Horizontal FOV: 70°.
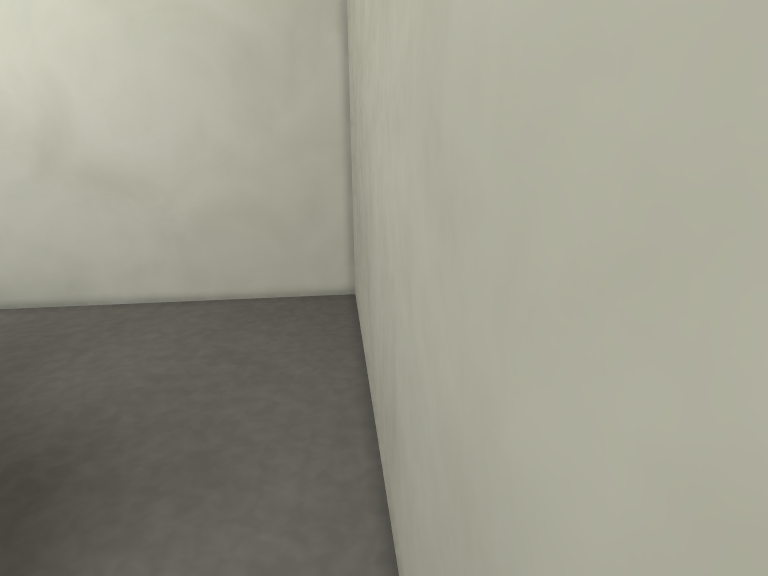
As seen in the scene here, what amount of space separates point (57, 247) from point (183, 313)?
543 mm

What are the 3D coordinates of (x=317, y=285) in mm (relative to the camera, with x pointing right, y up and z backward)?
(-270, 10, -2230)

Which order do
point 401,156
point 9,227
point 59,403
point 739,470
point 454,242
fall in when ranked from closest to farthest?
point 739,470
point 454,242
point 401,156
point 59,403
point 9,227

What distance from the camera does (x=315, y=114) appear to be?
6.640 ft

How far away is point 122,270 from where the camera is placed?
6.997ft

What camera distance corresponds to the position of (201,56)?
192.6 cm

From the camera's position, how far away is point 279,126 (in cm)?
202.4

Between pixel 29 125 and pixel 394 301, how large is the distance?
1.80m

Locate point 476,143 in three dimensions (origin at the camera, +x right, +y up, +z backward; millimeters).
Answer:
(54, 85, -324)

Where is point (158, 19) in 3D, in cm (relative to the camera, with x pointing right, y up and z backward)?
(-77.0, 91.7, -187.7)

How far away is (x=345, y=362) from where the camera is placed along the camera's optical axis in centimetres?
165.8

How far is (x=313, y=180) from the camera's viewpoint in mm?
2098

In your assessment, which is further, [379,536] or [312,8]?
[312,8]

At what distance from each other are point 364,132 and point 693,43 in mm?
1210

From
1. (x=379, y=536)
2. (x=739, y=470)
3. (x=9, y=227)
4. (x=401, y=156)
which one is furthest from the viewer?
(x=9, y=227)

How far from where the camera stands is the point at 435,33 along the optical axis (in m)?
0.43

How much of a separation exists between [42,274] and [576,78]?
7.739 feet

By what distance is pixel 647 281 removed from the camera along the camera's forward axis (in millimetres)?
153

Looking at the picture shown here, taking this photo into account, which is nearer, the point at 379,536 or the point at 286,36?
the point at 379,536

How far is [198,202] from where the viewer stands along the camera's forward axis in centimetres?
208.1

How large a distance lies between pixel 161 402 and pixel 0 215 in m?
1.16

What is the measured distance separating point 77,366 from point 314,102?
1.19 metres

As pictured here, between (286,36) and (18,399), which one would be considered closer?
(18,399)
